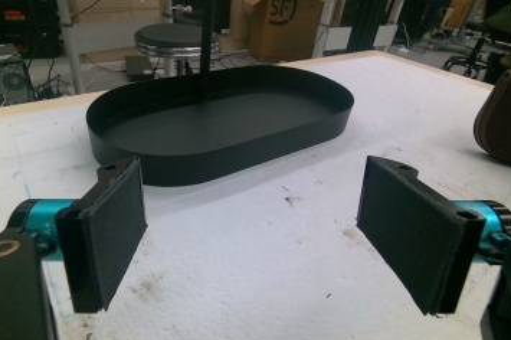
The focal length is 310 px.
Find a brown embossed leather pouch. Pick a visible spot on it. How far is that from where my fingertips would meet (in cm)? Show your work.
Where the fingertips would meet: at (251, 193), depth ≈ 11.4 cm
Brown embossed leather pouch: at (503, 118), depth ≈ 29.7 cm
Ahead = object depth − fingertip depth = 29.7 − 11.4 = 18.3 cm
Right of the fingertips ≈ 25.7 cm
Down from the fingertips ≈ -5.9 cm
Total distance = √(ahead² + right² + down²) = √(18.3² + 25.7² + (-5.9)²) = 32.1 cm
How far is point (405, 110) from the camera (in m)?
0.416
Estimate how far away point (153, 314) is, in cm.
16.7
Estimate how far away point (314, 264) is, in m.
0.201
